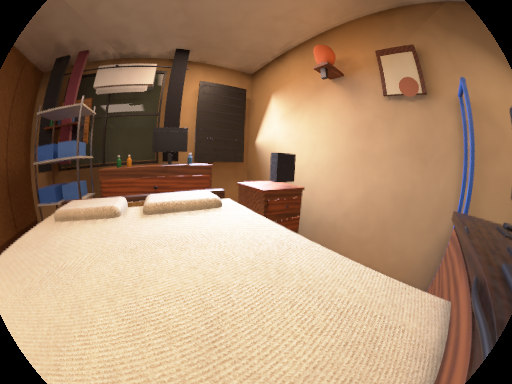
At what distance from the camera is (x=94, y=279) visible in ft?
0.96

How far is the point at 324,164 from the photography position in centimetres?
168.1

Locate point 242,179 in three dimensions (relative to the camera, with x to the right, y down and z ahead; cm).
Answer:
(-24.2, -22.4, 304.8)

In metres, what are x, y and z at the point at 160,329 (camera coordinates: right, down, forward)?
(-0.195, 0.281, 0.230)

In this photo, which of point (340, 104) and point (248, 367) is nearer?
point (248, 367)

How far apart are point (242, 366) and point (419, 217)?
4.784 ft

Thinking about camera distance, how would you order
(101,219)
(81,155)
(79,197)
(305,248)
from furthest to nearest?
1. (81,155)
2. (79,197)
3. (101,219)
4. (305,248)

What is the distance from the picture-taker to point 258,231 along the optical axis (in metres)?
0.78

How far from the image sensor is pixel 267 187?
1.50 metres

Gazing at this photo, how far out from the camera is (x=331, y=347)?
208mm

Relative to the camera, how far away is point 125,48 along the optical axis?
50.65 inches

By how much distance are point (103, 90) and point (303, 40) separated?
272.7 centimetres

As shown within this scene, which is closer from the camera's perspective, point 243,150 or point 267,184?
point 267,184

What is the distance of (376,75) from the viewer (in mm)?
1005

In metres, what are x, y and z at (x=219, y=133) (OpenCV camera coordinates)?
(-0.559, -0.895, 2.475)

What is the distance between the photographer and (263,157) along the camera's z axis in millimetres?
2622

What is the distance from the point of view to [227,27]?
137.1 cm

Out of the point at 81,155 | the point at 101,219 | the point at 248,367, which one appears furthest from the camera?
the point at 81,155

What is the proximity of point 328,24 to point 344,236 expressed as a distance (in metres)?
2.38

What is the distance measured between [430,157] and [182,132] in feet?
8.14

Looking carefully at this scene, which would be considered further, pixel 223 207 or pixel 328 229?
pixel 328 229

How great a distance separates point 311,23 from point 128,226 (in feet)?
8.26

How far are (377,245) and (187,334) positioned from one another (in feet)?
5.12
